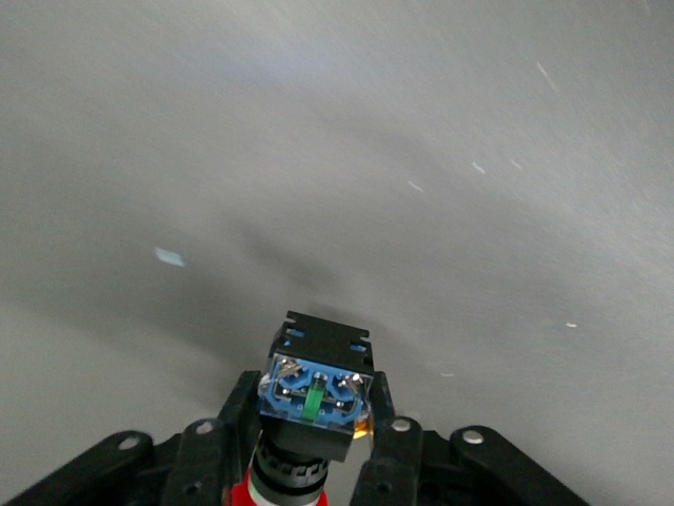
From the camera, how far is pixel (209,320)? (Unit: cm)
19.2 centimeters
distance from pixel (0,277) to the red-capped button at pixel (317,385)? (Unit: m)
0.166 meters
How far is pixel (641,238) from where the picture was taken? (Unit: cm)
17.0 centimeters
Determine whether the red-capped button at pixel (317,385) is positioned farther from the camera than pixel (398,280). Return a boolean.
false
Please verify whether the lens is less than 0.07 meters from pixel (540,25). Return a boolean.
false
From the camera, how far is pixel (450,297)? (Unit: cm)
18.3 centimeters
